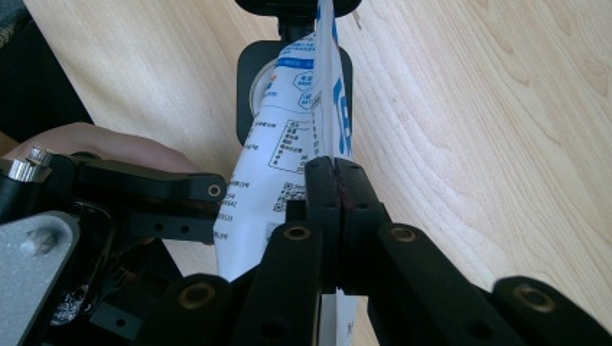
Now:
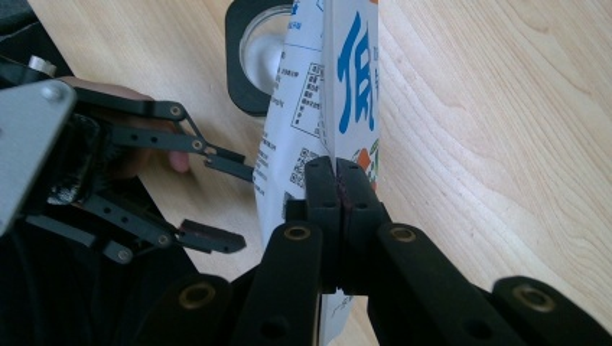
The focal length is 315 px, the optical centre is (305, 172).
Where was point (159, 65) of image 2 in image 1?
[162, 86]
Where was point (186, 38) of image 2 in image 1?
[191, 61]
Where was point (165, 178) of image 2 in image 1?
hidden
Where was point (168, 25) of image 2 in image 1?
[173, 46]
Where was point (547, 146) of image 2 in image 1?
[520, 189]
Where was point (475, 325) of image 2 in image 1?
on the gripper
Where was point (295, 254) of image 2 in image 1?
on the gripper
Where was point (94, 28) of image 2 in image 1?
[97, 42]
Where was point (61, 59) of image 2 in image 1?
[59, 69]
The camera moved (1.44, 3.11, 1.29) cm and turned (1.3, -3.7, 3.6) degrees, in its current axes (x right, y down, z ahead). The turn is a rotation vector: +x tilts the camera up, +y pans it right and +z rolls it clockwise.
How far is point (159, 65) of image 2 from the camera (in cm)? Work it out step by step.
In image 1: (162, 86)
Lens distortion: small
With the camera's turn undone = (162, 86) rotated by (-1.3, 3.7, -3.6) degrees = (182, 104)
Disparity in y = 104 - 65 = 39 px
Pixels from centre = 104 - 172 = -68 px
Depth = (focal length · move down - pixels from centre · move ahead) / disparity = (315 · 3.11 - (-68) · 1.29) / 39 = (979.65 - (-87.72)) / 39 = 1067.37 / 39 = 27.4 cm
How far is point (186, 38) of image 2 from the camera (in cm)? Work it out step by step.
In image 1: (191, 61)
Lens distortion: small
With the camera's turn undone = (191, 61) rotated by (-1.3, 3.7, -3.6) degrees = (208, 78)
Disparity in y = 78 - 38 = 40 px
Pixels from centre = 78 - 172 = -94 px
Depth = (focal length · move down - pixels from centre · move ahead) / disparity = (315 · 3.11 - (-94) · 1.29) / 40 = (979.65 - (-121.26)) / 40 = 1100.91 / 40 = 27.5 cm
